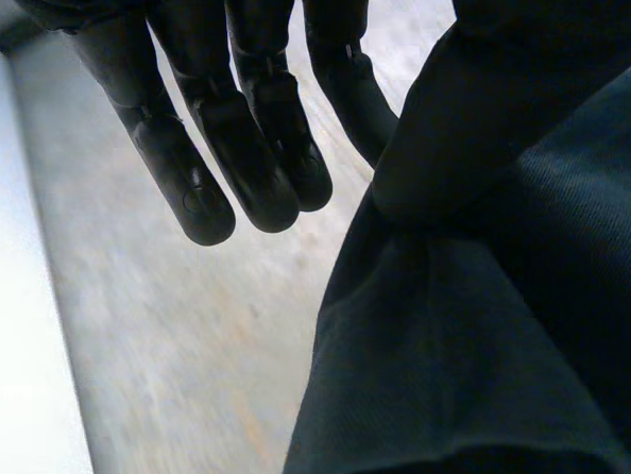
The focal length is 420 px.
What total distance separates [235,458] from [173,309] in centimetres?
24.5

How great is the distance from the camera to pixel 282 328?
60.9 cm

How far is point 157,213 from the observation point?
2.502 feet

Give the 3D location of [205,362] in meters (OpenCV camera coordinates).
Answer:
(-0.162, 0.185, 0.614)

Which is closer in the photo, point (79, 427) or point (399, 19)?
point (79, 427)

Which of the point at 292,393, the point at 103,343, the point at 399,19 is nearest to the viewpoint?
the point at 292,393

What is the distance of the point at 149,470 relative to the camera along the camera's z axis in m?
0.564

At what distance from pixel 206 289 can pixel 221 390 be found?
160 mm

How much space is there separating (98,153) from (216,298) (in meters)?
0.459

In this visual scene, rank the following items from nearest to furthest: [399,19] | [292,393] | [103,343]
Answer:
[292,393] → [103,343] → [399,19]

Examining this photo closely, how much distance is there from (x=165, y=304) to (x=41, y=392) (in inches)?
7.93

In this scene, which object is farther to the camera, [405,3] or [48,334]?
[405,3]

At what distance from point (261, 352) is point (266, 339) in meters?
0.019

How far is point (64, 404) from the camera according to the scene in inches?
24.01

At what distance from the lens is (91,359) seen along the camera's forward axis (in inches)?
26.07

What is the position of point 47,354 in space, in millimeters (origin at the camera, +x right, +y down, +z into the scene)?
(-408, 179, 632)

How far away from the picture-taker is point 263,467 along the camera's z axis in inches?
20.92

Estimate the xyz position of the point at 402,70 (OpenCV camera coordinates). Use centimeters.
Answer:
(16.3, -31.4, 78.1)

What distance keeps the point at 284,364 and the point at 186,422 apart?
0.521 feet

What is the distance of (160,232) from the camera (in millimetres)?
742

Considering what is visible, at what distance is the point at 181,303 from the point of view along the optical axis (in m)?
0.669

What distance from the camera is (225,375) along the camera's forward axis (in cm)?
59.8

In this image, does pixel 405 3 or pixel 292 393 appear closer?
pixel 292 393
